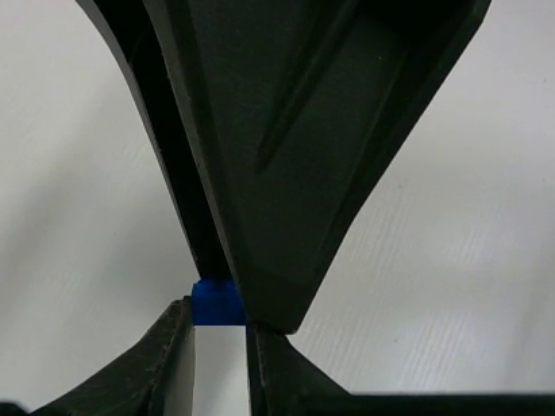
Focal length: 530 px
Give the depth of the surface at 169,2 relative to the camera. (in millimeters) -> ~98 millimetres
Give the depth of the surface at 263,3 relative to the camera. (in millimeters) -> ~105 millimetres
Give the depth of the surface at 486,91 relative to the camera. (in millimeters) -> ~464 millimetres
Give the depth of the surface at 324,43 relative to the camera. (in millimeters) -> ~108 millimetres
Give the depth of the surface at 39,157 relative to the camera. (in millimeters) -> ~374 millimetres
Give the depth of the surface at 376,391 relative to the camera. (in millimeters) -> ~359 millimetres
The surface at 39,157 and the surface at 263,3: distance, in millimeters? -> ~317 millimetres
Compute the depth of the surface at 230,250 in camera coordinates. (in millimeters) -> ~110 millimetres
